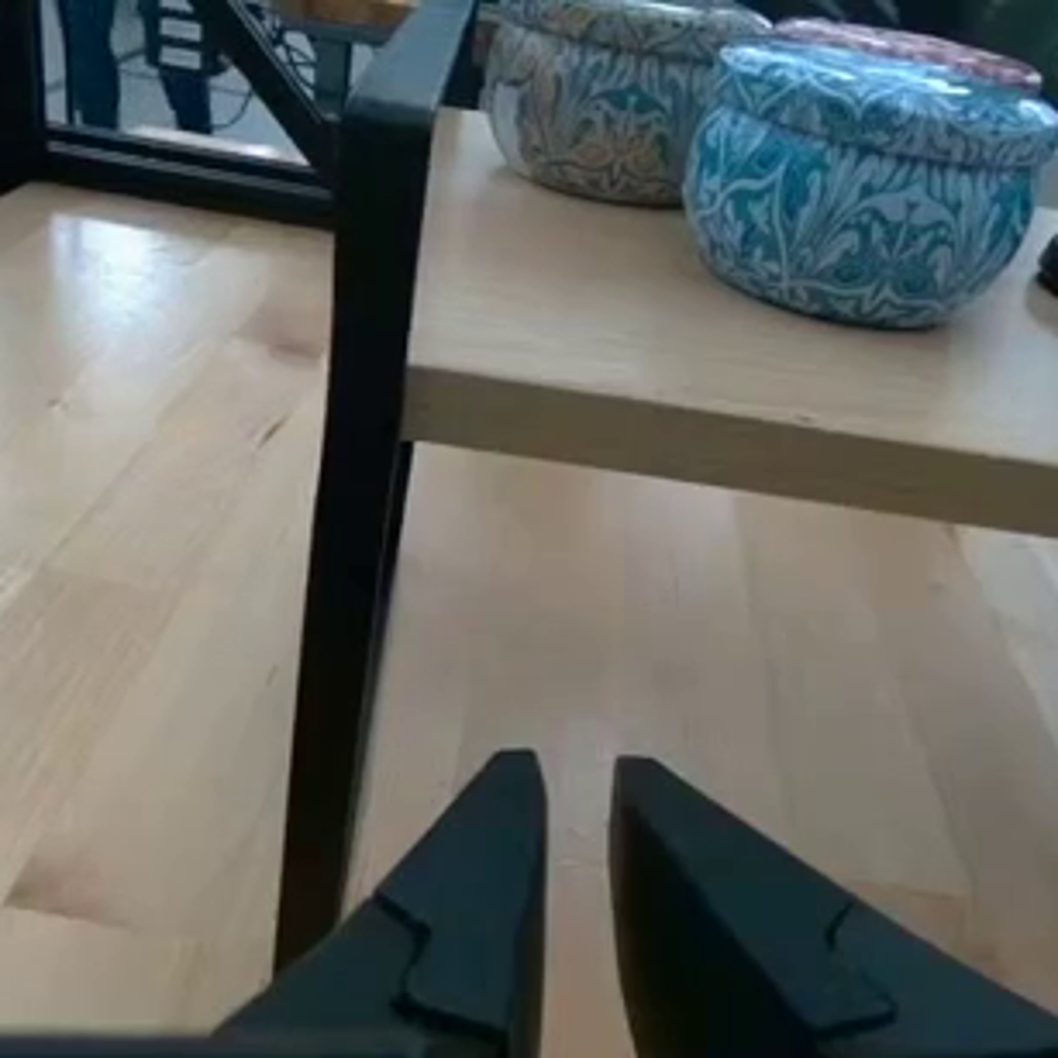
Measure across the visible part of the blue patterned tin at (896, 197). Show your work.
Physical span ~ 5.9 cm
Opposite edges: (698, 134), (1023, 238)
Span in the image = sqrt((1023 - 698)**2 + (238 - 134)**2) = 341 px
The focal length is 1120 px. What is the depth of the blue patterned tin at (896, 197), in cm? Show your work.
Depth = focal length * physical span / span in the image = 1120 * 5.9 / 341 = 19.4 cm
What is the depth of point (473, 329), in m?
0.167
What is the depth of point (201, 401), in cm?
46.4
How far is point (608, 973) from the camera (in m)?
0.252
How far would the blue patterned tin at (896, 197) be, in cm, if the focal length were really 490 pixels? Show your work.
Depth = focal length * physical span / span in the image = 490 * 5.9 / 341 = 8.5 cm
